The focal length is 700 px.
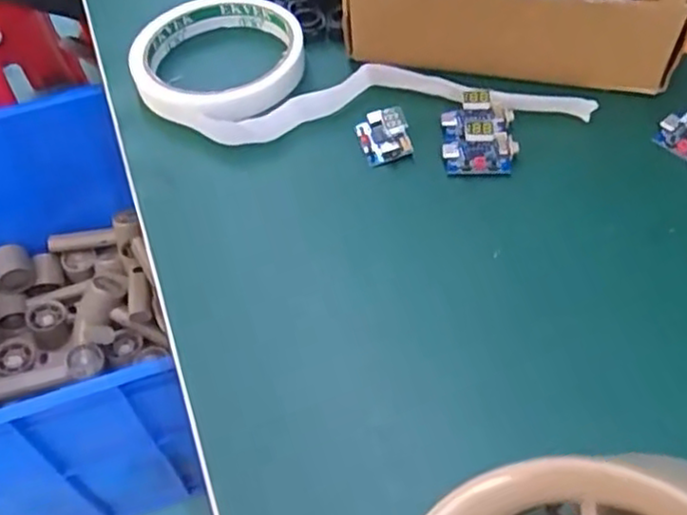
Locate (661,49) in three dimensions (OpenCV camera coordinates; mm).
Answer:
(148, -97, 324)

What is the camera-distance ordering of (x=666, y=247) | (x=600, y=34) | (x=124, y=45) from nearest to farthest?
(x=666, y=247)
(x=600, y=34)
(x=124, y=45)

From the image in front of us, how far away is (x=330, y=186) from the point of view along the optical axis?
33.3 centimetres

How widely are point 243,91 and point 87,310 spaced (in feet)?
2.508

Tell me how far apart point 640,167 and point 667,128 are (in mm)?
24

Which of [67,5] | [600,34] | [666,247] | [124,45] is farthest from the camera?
[67,5]

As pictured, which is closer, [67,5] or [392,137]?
[392,137]

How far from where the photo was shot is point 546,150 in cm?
32.6

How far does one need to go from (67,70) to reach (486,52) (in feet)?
3.915

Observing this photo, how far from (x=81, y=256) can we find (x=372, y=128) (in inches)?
33.77

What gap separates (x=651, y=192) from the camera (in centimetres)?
30.7

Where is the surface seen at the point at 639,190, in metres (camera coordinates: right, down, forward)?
(0.130, -0.030, 0.309)

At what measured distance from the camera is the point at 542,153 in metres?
0.325

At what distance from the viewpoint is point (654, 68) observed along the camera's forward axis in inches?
13.08

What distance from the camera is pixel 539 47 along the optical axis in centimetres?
33.3

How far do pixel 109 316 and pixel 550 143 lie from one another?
81.2 centimetres

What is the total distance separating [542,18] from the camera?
31.9 centimetres

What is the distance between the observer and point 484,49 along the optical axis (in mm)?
340

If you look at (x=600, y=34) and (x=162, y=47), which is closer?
(x=600, y=34)

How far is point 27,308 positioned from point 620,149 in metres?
0.968

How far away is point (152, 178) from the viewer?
34.2cm

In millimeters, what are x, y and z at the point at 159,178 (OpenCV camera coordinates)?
(-91, -39, 341)

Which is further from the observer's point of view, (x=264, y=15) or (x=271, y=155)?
(x=264, y=15)
